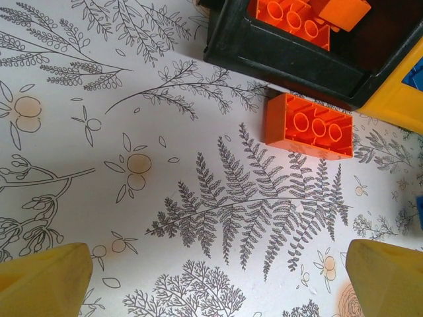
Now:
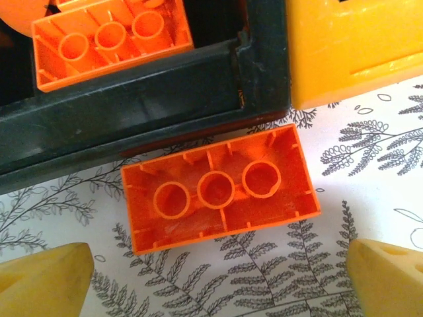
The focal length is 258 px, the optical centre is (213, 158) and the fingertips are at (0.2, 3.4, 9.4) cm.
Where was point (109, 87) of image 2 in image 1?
[323, 55]
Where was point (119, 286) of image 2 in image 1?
[235, 159]
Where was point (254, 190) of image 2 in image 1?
[332, 136]
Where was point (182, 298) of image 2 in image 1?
[266, 179]
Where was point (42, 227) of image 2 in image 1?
[194, 100]
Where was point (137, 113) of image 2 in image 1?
[317, 73]
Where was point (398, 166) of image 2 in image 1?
[359, 158]
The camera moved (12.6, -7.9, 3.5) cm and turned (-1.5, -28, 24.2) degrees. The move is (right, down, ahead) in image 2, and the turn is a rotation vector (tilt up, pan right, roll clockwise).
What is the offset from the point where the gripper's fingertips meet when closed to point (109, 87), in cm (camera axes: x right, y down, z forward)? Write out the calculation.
Same point in image 1: (323, 55)
Lens distortion: small
With the camera's turn undone = (323, 55) rotated by (1.5, 28, -24.2) degrees = (440, -77)
Parallax in x = 440 - 109 = 331 px
Pixels from centre = 440 - 213 = 227 px
Depth = (focal length * move right - pixels from centre * move ahead) / parallax = (258 * 12.6 - 227 * 3.5) / 331 = (3250.8 - 794.5) / 331 = 2456.3 / 331 = 7.4 cm
Right of the camera = (x - centre x) * depth / focal length = (109 - 213) * 7.4 / 258 = -3.0 cm
Down from the camera = (y - centre y) * depth / focal length = (87 - 158) * 7.4 / 258 = -2.0 cm
Offset = (right, down, depth) - fingertips = (-3.0, -2.0, 7.4) - (0.2, 3.4, 9.4) = (-3.2, -5.4, -2.0) cm
If I closed now, would that point be between the fingertips? no
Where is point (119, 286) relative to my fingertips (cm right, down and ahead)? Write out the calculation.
Same point in image 1: (235, 159)
Lens distortion: small
With the camera's turn undone = (235, 159) rotated by (1.5, 28, -24.2) degrees = (372, 111)
Parallax in x = 372 - 119 = 253 px
Pixels from centre = 372 - 213 = 159 px
Depth = (focal length * move right - pixels from centre * move ahead) / parallax = (258 * 12.6 - 159 * 3.5) / 253 = (3250.8 - 556.5) / 253 = 2694.3 / 253 = 10.6 cm
Right of the camera = (x - centre x) * depth / focal length = (119 - 213) * 10.6 / 258 = -3.9 cm
Down from the camera = (y - centre y) * depth / focal length = (286 - 158) * 10.6 / 258 = 5.3 cm
Offset = (right, down, depth) - fingertips = (-3.9, 5.3, 10.6) - (0.2, 3.4, 9.4) = (-4.1, 1.9, 1.2) cm
If I closed now, would that point be between the fingertips? no
